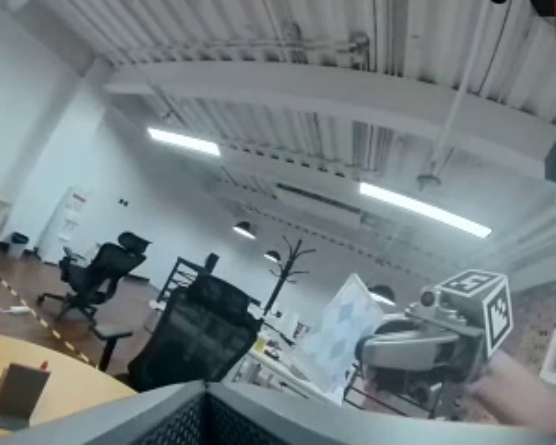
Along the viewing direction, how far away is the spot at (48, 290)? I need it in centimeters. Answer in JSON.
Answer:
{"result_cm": 235.6}
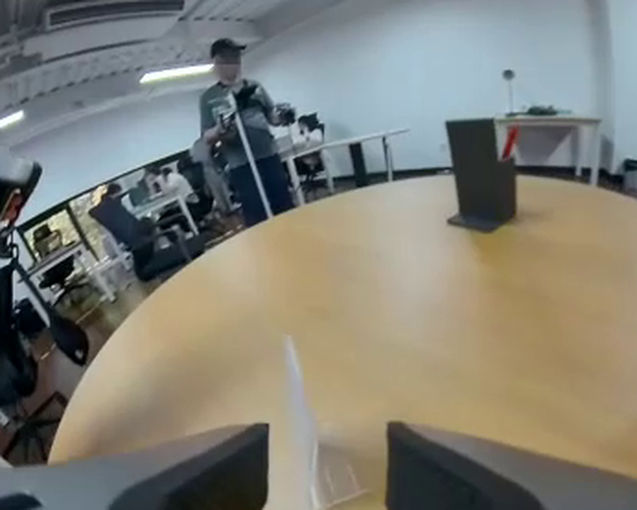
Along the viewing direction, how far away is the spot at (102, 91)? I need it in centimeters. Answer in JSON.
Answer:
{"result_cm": 356.6}
